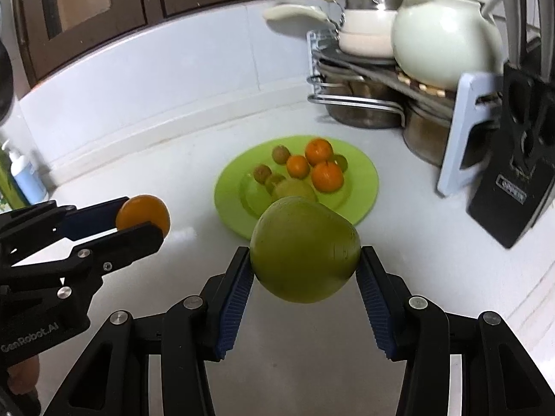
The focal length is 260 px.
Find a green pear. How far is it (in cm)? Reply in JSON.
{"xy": [304, 248], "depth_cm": 9.5}
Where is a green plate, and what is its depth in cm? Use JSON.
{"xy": [242, 200], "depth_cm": 34.0}
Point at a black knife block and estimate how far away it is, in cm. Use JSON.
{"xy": [510, 198], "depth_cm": 22.5}
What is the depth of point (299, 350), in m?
0.193
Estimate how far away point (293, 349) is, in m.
0.194
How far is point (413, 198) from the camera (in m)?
0.327
